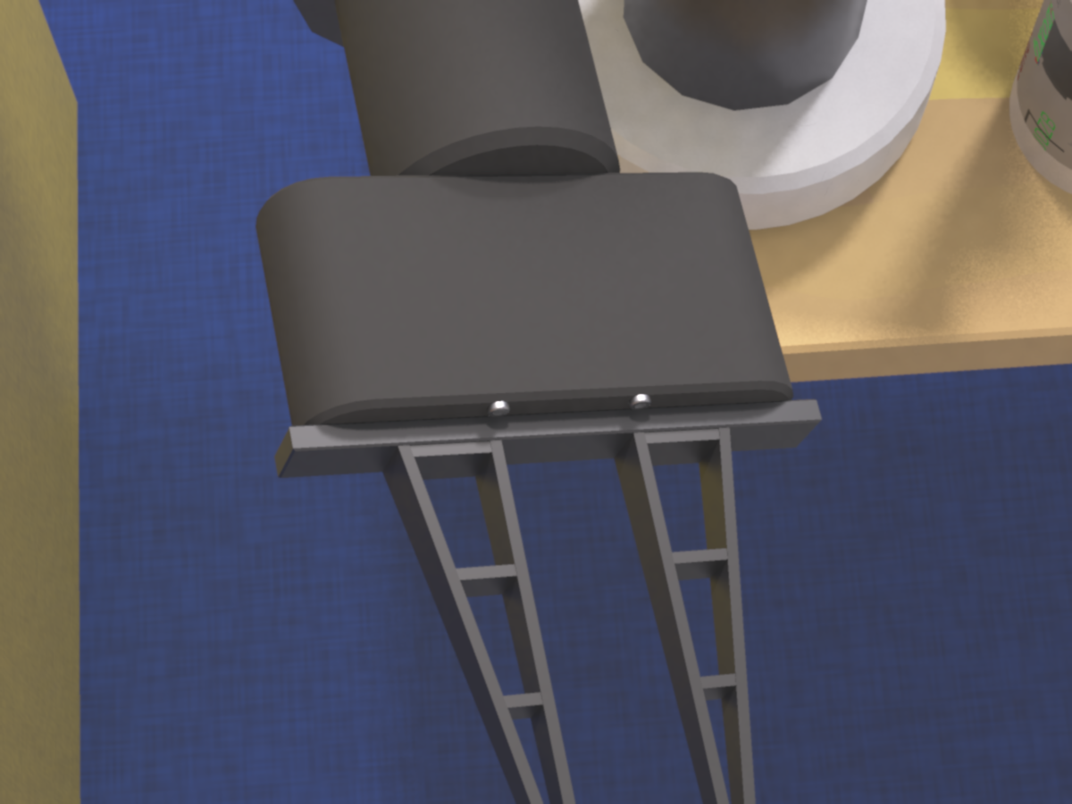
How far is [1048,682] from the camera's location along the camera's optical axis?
5.135 ft

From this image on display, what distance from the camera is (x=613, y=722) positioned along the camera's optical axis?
1.557 metres

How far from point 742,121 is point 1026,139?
0.100m

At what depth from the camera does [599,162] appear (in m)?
0.570

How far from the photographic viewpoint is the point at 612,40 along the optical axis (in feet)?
2.619

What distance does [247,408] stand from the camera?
1634 millimetres

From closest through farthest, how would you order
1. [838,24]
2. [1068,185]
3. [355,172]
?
1. [838,24]
2. [1068,185]
3. [355,172]

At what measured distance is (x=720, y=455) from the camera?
55.8cm

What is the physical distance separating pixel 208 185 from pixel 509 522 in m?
1.193

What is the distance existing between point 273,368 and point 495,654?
247 mm

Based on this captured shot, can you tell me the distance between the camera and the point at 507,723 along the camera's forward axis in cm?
51.3

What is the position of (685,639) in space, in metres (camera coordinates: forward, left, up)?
(0.535, -0.033, -0.052)

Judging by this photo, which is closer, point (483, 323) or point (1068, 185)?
point (483, 323)

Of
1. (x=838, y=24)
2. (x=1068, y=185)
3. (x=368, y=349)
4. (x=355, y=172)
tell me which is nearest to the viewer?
(x=368, y=349)

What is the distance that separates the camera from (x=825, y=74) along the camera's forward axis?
2.582 ft

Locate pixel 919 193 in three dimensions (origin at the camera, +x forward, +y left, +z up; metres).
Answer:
(0.817, -0.128, 0.069)

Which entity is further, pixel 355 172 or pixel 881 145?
pixel 355 172

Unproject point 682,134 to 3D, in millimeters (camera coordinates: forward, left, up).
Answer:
(786, -47, 86)

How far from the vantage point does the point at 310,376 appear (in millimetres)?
531

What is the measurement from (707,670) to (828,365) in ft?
2.557

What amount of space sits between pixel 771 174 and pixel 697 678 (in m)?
0.285

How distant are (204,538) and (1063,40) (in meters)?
0.950
